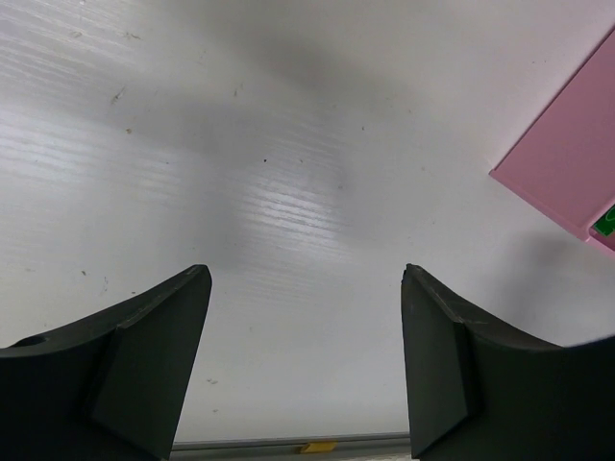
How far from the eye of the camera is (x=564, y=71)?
0.701ft

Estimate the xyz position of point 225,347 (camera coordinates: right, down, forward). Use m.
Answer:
(-0.058, 0.080, 0.266)

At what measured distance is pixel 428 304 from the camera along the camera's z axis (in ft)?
0.342

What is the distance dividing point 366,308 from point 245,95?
0.180 meters

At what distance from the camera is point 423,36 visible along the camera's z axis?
0.591 ft

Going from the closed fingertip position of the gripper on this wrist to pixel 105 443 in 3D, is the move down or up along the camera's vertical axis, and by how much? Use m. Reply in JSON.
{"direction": "down", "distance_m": 0.029}

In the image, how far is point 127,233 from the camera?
0.196 m

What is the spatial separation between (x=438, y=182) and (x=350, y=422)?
27.0 cm

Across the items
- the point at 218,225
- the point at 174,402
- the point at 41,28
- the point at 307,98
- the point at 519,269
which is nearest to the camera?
the point at 174,402

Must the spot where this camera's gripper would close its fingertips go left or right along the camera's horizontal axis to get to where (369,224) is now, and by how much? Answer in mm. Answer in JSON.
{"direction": "right", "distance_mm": 45}

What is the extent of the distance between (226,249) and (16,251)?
0.336 feet

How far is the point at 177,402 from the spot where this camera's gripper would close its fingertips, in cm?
6.0

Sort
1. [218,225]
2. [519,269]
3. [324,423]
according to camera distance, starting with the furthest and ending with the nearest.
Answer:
[324,423]
[519,269]
[218,225]

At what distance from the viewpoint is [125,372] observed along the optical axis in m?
0.088

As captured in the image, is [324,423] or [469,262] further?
[324,423]

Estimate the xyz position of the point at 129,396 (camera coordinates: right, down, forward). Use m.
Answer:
(-0.043, 0.039, 0.089)

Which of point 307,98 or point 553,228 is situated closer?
point 307,98

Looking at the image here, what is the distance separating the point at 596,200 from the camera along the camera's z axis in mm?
185

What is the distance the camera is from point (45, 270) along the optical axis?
7.67 inches

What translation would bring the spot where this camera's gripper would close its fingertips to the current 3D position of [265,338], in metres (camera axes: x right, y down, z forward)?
(-0.024, 0.059, 0.124)

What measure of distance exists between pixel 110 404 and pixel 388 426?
39.9 cm

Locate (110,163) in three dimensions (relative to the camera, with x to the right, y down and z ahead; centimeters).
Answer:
(-9.1, -3.3, 17.3)

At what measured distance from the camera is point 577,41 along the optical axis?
205 millimetres

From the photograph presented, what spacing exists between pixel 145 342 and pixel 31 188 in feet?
0.397

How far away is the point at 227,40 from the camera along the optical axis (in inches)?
6.23

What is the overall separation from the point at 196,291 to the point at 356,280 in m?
0.151

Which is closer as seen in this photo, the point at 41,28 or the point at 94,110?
the point at 41,28
